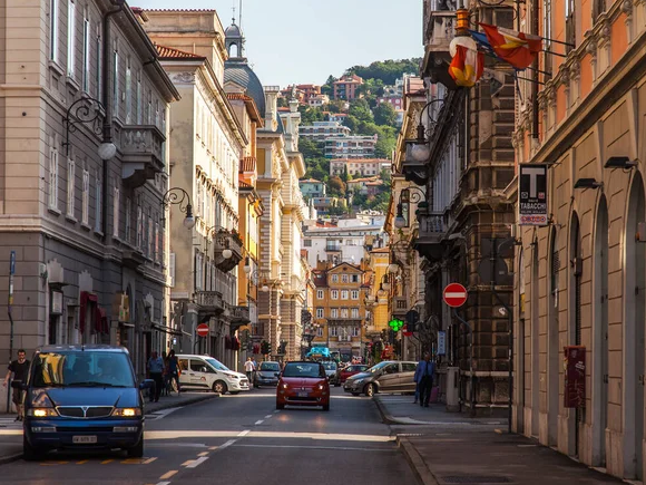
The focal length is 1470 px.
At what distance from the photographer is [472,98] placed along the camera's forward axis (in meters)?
37.0

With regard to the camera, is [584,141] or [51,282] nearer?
[584,141]

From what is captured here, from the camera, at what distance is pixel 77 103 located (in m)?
39.9

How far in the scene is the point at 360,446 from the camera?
26047mm

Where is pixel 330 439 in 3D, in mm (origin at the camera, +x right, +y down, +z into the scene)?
(137, 3740, 27829)

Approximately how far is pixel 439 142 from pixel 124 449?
32206mm

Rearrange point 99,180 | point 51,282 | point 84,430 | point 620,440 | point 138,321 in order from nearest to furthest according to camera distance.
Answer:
point 620,440
point 84,430
point 51,282
point 99,180
point 138,321

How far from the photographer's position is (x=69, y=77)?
127ft

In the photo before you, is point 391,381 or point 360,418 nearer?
point 360,418

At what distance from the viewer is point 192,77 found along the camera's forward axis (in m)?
69.6

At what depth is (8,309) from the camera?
34.0 metres

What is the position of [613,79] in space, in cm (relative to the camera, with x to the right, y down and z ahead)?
(339, -190, 1713)

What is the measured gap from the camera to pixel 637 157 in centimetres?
1649

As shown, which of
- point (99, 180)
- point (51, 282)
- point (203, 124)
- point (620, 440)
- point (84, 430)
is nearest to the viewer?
point (620, 440)

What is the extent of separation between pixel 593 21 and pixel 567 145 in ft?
9.33

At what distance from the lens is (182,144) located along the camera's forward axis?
69.3 metres

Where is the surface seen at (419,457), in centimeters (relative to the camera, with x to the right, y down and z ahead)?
(140, 313, 2136)

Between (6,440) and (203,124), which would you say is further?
(203,124)

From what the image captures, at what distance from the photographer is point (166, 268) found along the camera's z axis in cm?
6164

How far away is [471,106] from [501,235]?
335 centimetres

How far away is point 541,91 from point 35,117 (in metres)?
14.8

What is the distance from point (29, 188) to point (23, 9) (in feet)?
14.0

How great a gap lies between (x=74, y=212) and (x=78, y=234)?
0.67 meters
